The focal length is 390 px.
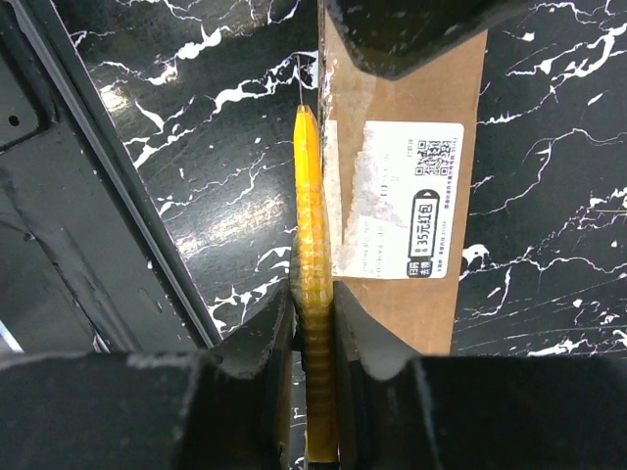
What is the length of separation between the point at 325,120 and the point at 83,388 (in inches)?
6.17

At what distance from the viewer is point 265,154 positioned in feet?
0.812

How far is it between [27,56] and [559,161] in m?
0.340

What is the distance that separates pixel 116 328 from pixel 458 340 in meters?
0.256

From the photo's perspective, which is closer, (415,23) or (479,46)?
(415,23)

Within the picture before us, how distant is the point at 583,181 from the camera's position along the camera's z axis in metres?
0.256

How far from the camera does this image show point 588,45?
231 mm

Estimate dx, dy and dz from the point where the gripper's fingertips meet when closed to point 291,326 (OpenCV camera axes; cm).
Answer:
(-0.5, 0.5, -4.4)

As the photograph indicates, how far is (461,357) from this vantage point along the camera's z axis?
0.112 ft

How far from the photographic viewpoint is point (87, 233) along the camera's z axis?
0.260m

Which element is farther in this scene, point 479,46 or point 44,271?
point 44,271

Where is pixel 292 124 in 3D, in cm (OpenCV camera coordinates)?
(-1.6, -7.2, 24.3)

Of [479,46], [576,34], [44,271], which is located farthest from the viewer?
[44,271]

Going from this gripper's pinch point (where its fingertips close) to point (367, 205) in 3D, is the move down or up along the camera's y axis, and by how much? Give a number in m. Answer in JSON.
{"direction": "up", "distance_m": 0.035}

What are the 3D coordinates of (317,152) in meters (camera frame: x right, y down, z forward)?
(0.000, -0.027, 0.117)

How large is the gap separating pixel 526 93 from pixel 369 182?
5.47 inches

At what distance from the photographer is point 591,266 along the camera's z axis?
0.900ft

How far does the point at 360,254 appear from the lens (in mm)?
189

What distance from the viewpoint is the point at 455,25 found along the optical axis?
0.203ft

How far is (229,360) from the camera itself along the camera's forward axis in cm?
7.4

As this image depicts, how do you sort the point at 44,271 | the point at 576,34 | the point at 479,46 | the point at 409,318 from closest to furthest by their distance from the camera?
1. the point at 479,46
2. the point at 409,318
3. the point at 576,34
4. the point at 44,271

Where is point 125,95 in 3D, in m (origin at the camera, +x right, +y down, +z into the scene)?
(-0.119, -0.089, 0.236)

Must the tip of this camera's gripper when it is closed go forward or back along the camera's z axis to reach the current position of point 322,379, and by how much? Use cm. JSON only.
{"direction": "back", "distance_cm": 4.1}

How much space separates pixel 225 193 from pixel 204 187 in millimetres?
15

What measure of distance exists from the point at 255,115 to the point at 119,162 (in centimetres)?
9.5

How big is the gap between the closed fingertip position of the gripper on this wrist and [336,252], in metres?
0.043
